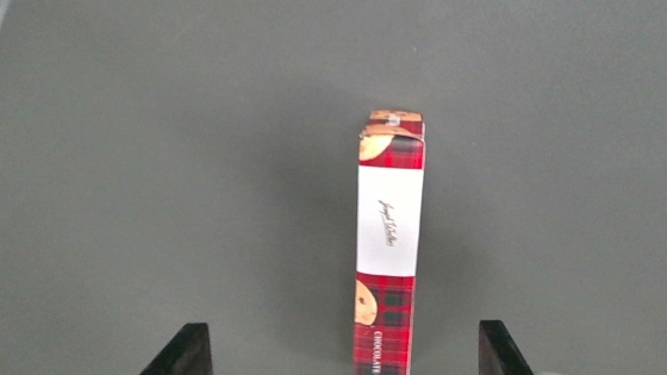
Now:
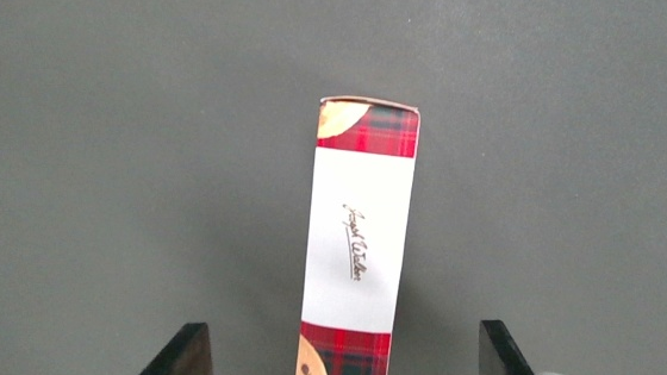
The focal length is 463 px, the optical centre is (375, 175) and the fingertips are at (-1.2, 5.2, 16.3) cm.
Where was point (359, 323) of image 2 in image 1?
[393, 271]
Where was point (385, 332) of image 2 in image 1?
[410, 276]
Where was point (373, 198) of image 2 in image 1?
[398, 196]
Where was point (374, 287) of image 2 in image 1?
[402, 251]
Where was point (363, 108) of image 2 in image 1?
[388, 139]
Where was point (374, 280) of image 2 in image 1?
[402, 246]
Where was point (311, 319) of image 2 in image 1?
[363, 270]
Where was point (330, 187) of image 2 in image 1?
[369, 189]
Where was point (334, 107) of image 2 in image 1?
[368, 140]
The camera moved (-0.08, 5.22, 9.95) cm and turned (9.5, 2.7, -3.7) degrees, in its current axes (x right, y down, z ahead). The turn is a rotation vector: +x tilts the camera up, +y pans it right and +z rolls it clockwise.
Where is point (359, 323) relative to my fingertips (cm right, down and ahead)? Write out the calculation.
Match in image 1: (393, 271)
Lens distortion: small
Corrected for the turn = (393, 271) rotated by (-9.5, -2.7, 3.7) degrees = (362, 355)
Disparity in y = 355 − 323 = 32 px
Pixels from centre = 355 − 175 = 180 px
Depth = (focal length × move down − pixels from centre × move ahead) / disparity = (463 × 5.22 − 180 × 9.95) / 32 = (2416.86 − 1791) / 32 = 625.86 / 32 = 19.6 cm
Right of the camera = (x − centre x) × depth / focal length = (359 − 375) × 19.6 / 463 = -0.7 cm
Down from the camera = (y − centre y) × depth / focal length = (323 − 175) × 19.6 / 463 = 6.3 cm
Offset = (right, down, depth) − fingertips = (-0.7, 6.3, 19.6) − (-1.2, 5.2, 16.3) = (0.5, 1.1, 3.3) cm
Between the fingers? no
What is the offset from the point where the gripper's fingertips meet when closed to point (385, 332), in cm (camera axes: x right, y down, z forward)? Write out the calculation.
Match in image 1: (410, 276)
Lens distortion: small
Corrected for the turn = (410, 276) rotated by (-9.5, -2.7, 3.7) degrees = (380, 361)
Disparity in y = 361 − 332 = 29 px
Pixels from centre = 361 − 175 = 186 px
Depth = (focal length × move down − pixels from centre × move ahead) / disparity = (463 × 5.22 − 186 × 9.95) / 29 = (2416.86 − 1850.7) / 29 = 566.16 / 29 = 19.5 cm
Right of the camera = (x − centre x) × depth / focal length = (385 − 375) × 19.5 / 463 = 0.4 cm
Down from the camera = (y − centre y) × depth / focal length = (332 − 175) × 19.5 / 463 = 6.6 cm
Offset = (right, down, depth) − fingertips = (0.4, 6.6, 19.5) − (-1.2, 5.2, 16.3) = (1.6, 1.4, 3.2) cm
Between the fingers? no
